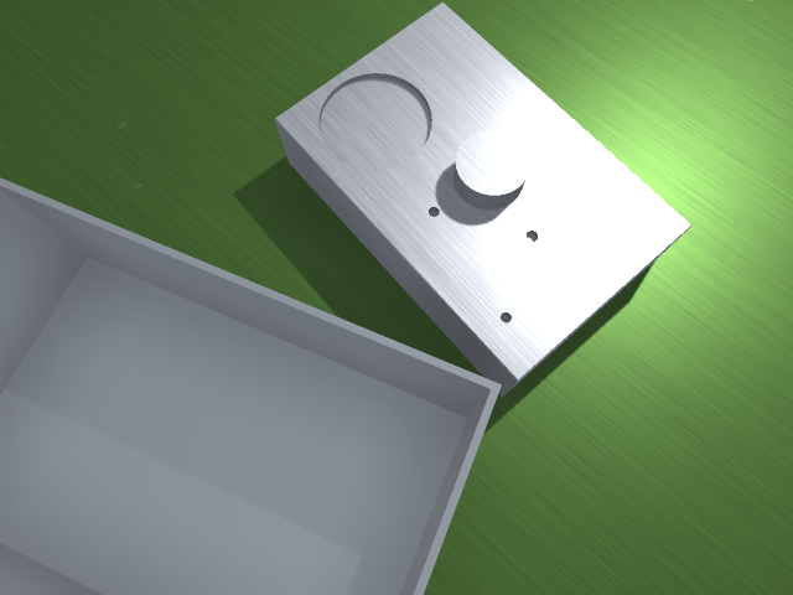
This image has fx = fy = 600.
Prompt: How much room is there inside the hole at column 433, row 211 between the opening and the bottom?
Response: Roughly 4 millimeters.

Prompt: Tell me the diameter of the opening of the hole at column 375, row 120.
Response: Roughly 49 millimeters.

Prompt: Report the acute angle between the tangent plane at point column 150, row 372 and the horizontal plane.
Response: Roughly 0 degrees.

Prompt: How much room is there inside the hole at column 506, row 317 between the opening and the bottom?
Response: Roughly 4 millimeters.

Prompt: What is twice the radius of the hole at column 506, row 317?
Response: Roughly 4 millimeters.

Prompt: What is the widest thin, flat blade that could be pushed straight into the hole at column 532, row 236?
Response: Roughly 5 millimeters.

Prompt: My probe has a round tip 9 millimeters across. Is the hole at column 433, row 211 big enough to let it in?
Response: No.

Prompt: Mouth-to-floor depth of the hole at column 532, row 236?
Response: Roughly 3 millimeters.

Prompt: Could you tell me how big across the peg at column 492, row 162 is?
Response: Roughly 30 millimeters.

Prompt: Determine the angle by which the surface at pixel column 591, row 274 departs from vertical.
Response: Roughly 90 degrees.

